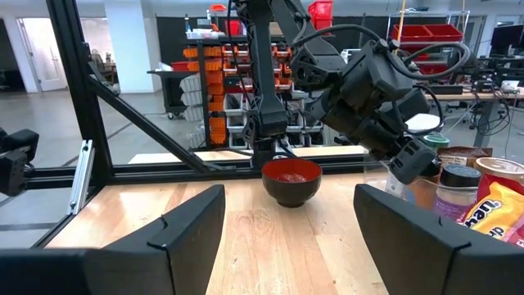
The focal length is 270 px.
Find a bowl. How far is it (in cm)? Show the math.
Position in the image: (291, 174)
Edge pixels: (263, 183), (319, 183)
Span in the image = 319 − 263 = 56 px
Actual span ≈ 10.1 cm
Depth = focal length × actual span / span in the image = 270 × 10.1 / 56 = 48.7 cm
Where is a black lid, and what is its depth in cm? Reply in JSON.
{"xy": [459, 176], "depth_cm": 35.3}
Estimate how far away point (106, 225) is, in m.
0.454
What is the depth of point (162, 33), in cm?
378.9
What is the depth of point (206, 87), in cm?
259.0
